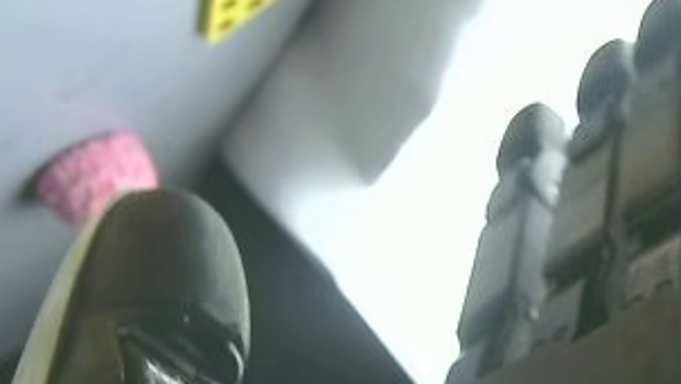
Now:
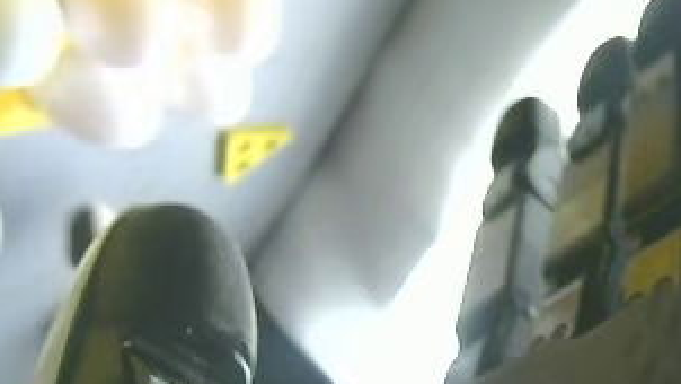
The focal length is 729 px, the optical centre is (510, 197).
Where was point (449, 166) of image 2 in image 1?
[451, 33]
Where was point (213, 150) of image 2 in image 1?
[195, 5]
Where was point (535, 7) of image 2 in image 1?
out of view
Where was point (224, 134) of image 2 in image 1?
out of view
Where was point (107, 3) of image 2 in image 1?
out of view
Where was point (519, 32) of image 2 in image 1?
out of view
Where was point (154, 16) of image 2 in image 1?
out of view
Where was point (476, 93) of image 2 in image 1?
out of view
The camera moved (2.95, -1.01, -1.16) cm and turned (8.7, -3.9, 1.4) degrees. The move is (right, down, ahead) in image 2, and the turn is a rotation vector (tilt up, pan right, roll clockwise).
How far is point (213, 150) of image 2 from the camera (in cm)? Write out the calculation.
In image 1: (195, 5)
Lens distortion: small
With the camera's turn undone = (195, 5) rotated by (-8.7, 3.9, -1.4) degrees = (257, 130)
Shift in x = 257 - 213 = 44 px
Pixels from centre = 257 - 510 = -253 px
Depth = (focal length * move right - pixels from centre * move ahead) / shift = (729 * 2.95 - (-253) * (-1.16)) / 44 = (2150.55 - 293.48) / 44 = 1857.07 / 44 = 42.2 cm
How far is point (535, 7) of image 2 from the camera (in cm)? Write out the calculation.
In image 1: out of view, so can't triangulate
Depth by eye: about 37.8 cm
